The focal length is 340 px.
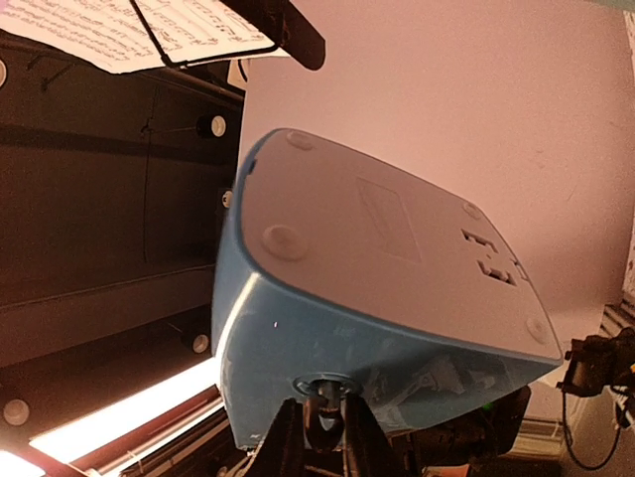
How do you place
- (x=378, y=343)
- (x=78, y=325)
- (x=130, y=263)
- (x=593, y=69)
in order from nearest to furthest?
(x=378, y=343) → (x=593, y=69) → (x=78, y=325) → (x=130, y=263)

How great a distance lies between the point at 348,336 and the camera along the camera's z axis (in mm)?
69

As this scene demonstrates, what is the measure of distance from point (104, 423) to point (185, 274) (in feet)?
7.733

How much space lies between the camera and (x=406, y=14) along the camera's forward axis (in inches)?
26.05

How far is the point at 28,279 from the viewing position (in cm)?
173.8

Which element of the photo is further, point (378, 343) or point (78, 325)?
point (78, 325)

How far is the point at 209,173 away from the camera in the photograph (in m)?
3.276

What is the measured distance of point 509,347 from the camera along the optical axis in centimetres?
7.7

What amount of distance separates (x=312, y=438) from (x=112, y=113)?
289.1cm

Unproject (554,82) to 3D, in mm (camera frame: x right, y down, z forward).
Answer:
(494, -321, 542)

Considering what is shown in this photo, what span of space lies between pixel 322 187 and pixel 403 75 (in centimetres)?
70.2

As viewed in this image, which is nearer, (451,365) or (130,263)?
(451,365)

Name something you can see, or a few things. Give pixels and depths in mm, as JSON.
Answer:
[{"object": "side knob", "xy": [321, 386], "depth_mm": 86}]

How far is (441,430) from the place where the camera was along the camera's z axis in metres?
0.210

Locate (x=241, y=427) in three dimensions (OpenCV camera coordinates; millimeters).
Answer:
(-35, 87, 135)

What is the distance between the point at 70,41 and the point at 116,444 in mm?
540

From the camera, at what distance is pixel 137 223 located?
2.601 metres

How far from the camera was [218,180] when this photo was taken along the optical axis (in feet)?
11.133
